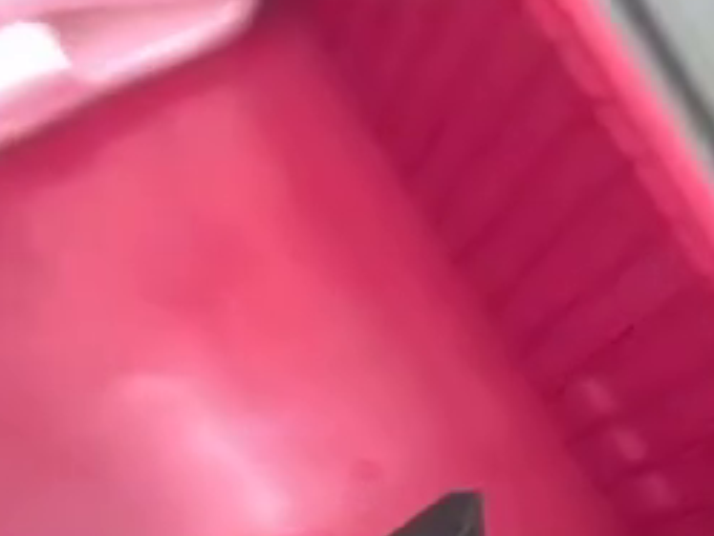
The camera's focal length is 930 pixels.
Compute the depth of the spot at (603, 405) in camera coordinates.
507 mm
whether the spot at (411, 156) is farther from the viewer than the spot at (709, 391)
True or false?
True
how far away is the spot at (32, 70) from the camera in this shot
503 mm
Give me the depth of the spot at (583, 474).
543 mm
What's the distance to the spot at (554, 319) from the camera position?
514 mm
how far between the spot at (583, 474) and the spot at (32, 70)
362 mm
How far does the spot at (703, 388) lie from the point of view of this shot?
433 mm
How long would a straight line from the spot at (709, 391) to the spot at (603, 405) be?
86 mm
